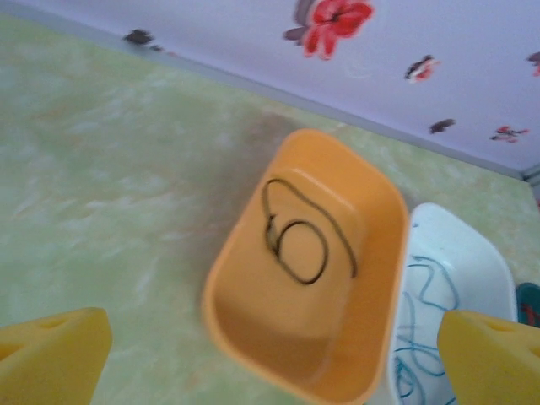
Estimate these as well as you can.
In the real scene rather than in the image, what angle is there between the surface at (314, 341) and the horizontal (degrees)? about 1°
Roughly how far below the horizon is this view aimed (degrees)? about 54°
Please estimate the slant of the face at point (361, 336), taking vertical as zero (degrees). about 6°
